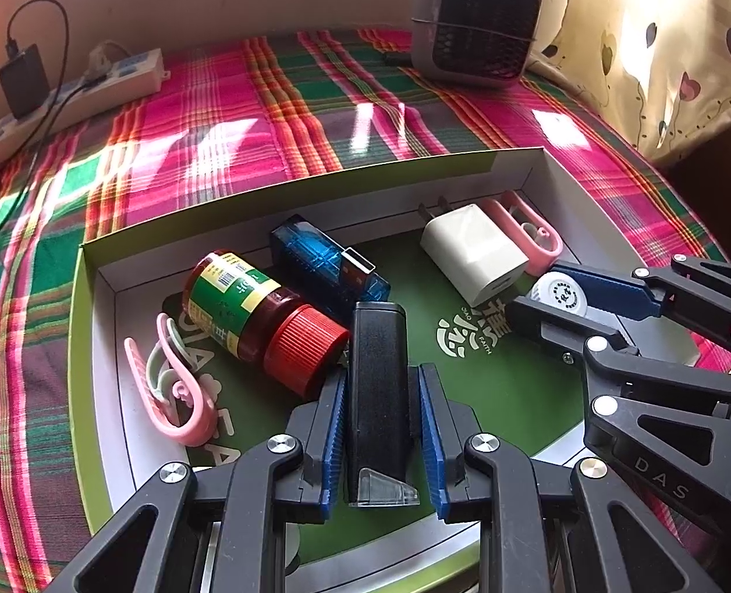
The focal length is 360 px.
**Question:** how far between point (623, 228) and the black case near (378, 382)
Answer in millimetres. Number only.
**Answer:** 218

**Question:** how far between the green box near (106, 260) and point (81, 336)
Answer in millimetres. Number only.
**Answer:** 39

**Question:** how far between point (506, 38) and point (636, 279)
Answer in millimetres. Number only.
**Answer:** 254

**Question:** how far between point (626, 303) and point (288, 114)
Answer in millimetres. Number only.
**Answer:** 240

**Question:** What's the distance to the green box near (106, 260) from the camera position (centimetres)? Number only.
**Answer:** 12.3

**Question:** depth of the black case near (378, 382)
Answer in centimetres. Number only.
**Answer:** 10.5

